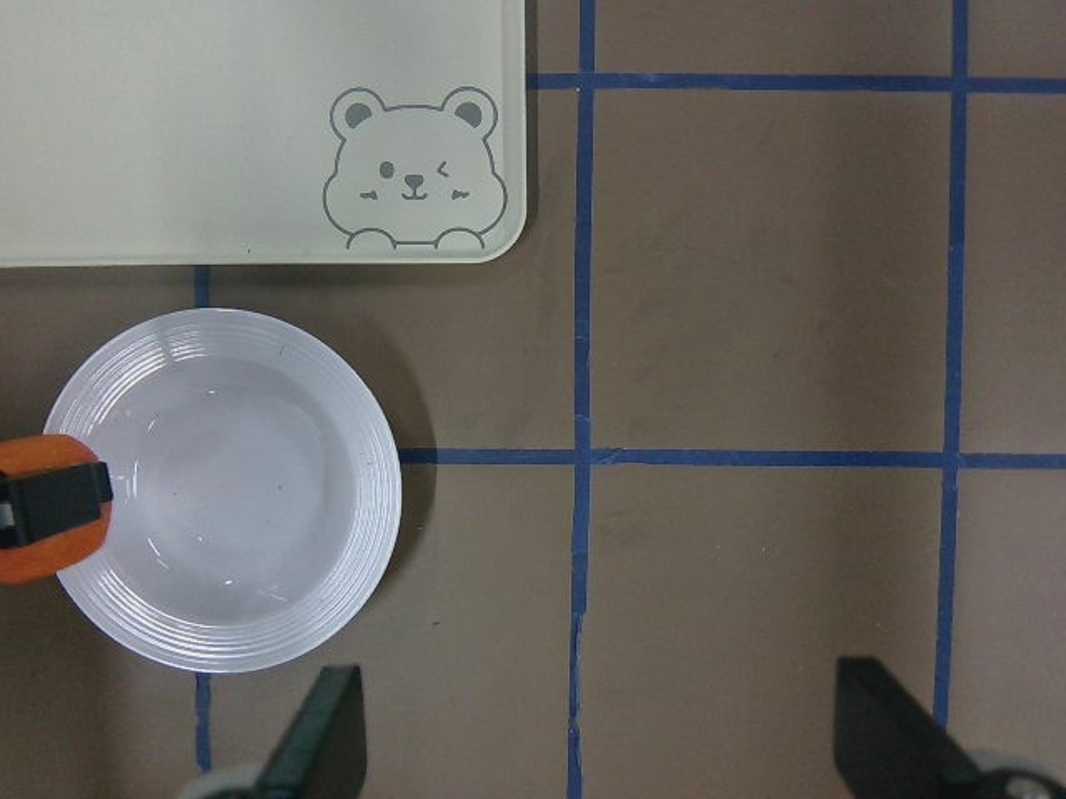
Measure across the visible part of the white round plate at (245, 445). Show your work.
True span ≈ 22.2 cm
Edges: (210, 310), (242, 670)
Span in pixels = √((242 - 210)² + (670 - 310)²) = 361 px
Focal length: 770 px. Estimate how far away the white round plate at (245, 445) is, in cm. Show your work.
Depth = focal length × true span / span in pixels = 770 × 22.2 / 361 = 47.4 cm
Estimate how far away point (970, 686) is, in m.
0.51
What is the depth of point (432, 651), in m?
0.51
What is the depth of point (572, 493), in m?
0.50
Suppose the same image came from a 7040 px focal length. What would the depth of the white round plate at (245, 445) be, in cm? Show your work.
Depth = focal length × true span / span in pixels = 7040 × 22.2 / 361 = 432.9 cm
